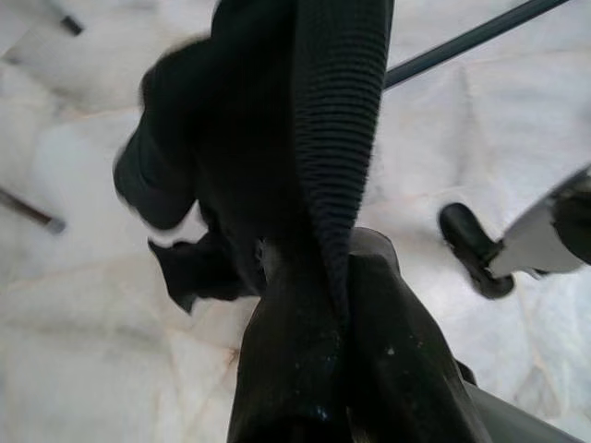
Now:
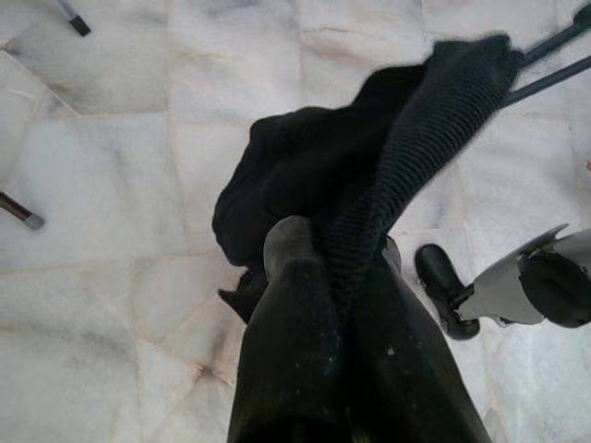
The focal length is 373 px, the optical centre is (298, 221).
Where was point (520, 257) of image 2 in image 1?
[551, 201]
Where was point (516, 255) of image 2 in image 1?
[546, 199]
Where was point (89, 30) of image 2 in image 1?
[80, 29]
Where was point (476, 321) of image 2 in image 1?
[510, 277]
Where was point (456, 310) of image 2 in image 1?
[487, 268]
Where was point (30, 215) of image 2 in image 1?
[51, 219]
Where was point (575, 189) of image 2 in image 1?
out of view
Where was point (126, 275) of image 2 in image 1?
[149, 268]
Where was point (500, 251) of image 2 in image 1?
[530, 202]
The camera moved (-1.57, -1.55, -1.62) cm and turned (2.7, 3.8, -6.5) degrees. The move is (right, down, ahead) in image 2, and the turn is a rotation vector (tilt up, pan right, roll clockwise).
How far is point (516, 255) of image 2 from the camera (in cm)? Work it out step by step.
Match in image 1: (546, 199)
Lens distortion: small
Without the rotation = (546, 199) rotated by (-2.7, -3.8, 6.5) degrees = (512, 243)
Shift in y = 243 - 255 = -12 px
Pixels from centre = 243 - 221 = 22 px
Depth = (focal length * move down - pixels from centre * move ahead) / shift = (373 * (-1.55) - 22 * (-1.62)) / (-12) = (-578.15 - (-35.64)) / (-12) = -542.51 / (-12) = 45.2 cm
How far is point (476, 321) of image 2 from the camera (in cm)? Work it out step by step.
Match in image 1: (510, 277)
Lens distortion: small
Without the rotation = (510, 277) rotated by (-2.7, -3.8, 6.5) degrees = (472, 315)
Shift in y = 315 - 321 = -6 px, too small to triangulate
Estimated depth ≈ 66.4 cm
